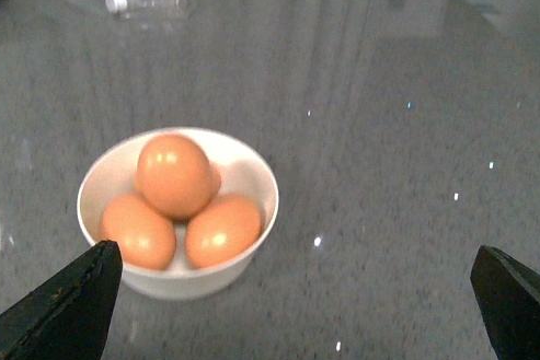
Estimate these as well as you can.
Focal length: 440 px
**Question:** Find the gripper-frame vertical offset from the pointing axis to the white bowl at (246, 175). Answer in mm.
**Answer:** Down: 86 mm.

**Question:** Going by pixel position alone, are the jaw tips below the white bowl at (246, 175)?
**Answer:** Yes.

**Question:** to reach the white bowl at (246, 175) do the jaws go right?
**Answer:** No.

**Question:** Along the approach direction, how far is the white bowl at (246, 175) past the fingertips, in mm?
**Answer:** 172 mm.

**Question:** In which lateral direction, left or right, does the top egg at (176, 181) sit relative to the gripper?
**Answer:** Left.

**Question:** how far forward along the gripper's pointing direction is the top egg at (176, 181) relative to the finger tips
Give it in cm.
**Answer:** 12.4 cm.

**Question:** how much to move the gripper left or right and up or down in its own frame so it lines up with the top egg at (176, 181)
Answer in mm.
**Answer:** Left: 50 mm; down: 59 mm.

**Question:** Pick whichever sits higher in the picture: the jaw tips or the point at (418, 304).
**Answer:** The jaw tips.

